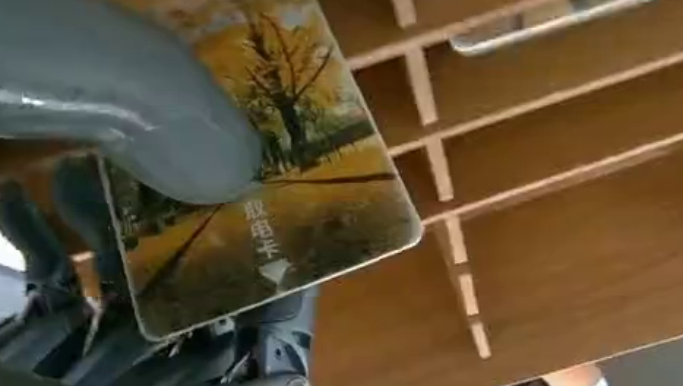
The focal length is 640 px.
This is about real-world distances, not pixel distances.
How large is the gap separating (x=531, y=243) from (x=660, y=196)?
49 mm

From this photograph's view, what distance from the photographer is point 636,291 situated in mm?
243

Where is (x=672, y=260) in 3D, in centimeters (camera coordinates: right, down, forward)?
(11.8, 2.5, 24.6)

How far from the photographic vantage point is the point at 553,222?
0.26 metres

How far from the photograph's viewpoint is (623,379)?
324 millimetres

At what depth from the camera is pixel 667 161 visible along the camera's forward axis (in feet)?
0.87

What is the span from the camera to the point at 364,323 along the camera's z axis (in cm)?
26.0

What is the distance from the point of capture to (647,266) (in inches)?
9.70

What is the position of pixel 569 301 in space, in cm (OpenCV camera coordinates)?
(8.4, 4.1, 24.6)

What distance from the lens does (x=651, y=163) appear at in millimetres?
265

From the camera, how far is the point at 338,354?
0.26 m
